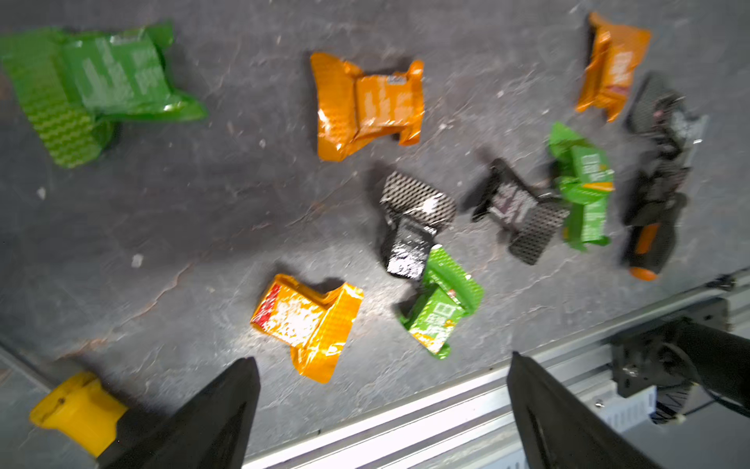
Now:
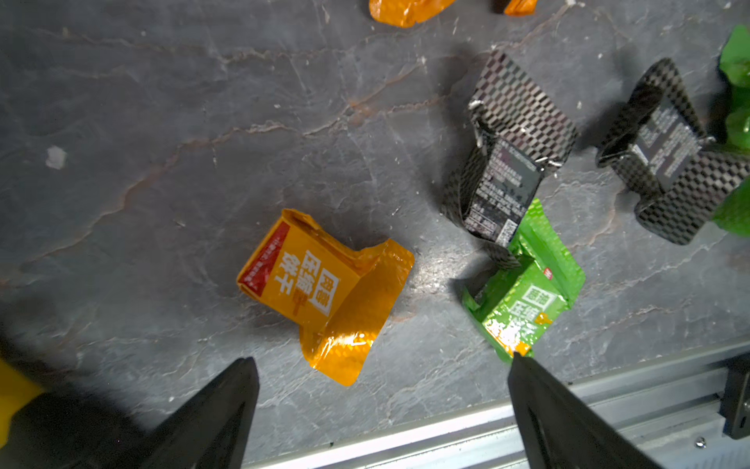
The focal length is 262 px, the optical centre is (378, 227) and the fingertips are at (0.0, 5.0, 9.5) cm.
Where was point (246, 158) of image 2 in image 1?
[250, 245]
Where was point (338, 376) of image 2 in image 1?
[318, 378]
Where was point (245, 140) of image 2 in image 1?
[249, 235]
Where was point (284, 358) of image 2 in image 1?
[281, 371]
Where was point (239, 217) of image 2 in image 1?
[247, 281]
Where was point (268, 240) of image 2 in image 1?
[268, 295]
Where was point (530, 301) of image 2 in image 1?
[439, 313]
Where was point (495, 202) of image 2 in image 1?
[406, 254]
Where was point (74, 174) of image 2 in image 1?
[147, 269]
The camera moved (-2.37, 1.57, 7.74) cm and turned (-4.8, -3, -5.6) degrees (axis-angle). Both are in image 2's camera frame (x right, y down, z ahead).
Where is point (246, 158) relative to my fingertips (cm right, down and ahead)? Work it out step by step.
In image 1: (250, 245)
Lens distortion: small, but non-square pixels can throw off triangulation
Estimated depth ≈ 11.4 cm
Right of the camera ≈ -5.8 cm
Down from the camera ≈ -2.8 cm
From the fingertips = (right, down, depth) - fingertips = (-5.8, -2.8, 11.4) - (0.0, 5.0, 9.5) = (-5.8, -7.8, 1.9) cm
Would closing now pinch that exact spot? no
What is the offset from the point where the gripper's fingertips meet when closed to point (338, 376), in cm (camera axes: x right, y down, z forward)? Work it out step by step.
In image 1: (318, 378)
Lens distortion: small, but non-square pixels can throw off triangulation
Estimated depth ≈ 12.9 cm
Right of the camera ≈ -2.0 cm
Down from the camera ≈ 6.9 cm
From the fingertips = (right, down, depth) - fingertips = (-2.0, 6.9, 12.9) - (0.0, 5.0, 9.5) = (-2.0, 1.9, 3.4) cm
Would closing now pinch that exact spot? no
